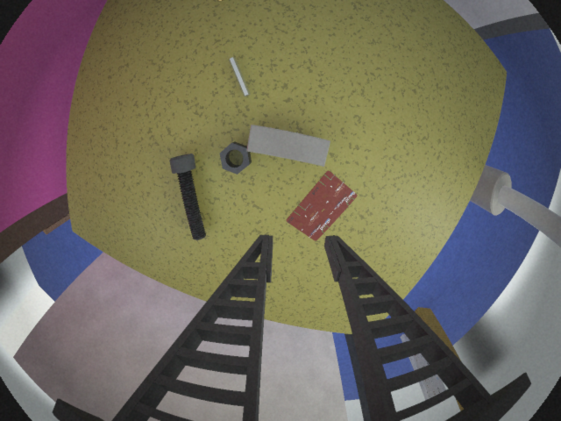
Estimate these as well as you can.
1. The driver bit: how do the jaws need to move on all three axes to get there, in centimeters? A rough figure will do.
Left by 5 centimeters / up by 11 centimeters / forward by 16 centimeters.
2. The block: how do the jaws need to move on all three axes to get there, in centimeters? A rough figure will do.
Left by 0 centimeters / up by 3 centimeters / forward by 13 centimeters.
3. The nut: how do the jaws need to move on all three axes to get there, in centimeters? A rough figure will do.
Left by 7 centimeters / up by 0 centimeters / forward by 15 centimeters.
